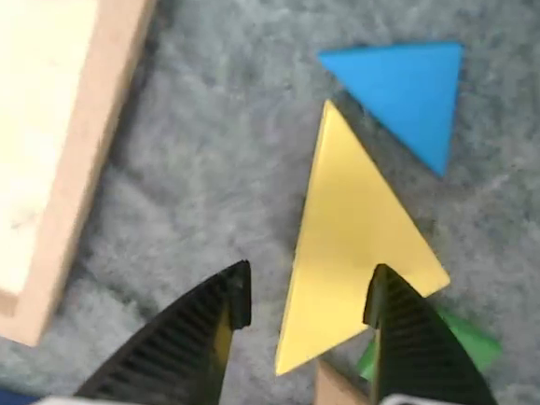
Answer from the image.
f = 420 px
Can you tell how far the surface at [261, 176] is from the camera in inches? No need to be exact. about 12 inches
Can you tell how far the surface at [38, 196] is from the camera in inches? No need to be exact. about 12 inches
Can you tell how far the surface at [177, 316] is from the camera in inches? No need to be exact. about 5 inches
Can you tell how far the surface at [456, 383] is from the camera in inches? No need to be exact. about 4 inches
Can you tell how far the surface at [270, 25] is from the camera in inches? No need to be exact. about 10 inches
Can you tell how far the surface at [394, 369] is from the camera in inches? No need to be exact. about 4 inches
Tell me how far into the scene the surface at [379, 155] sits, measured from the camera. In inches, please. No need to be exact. about 12 inches
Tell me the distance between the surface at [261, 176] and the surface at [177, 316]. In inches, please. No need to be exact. about 7 inches
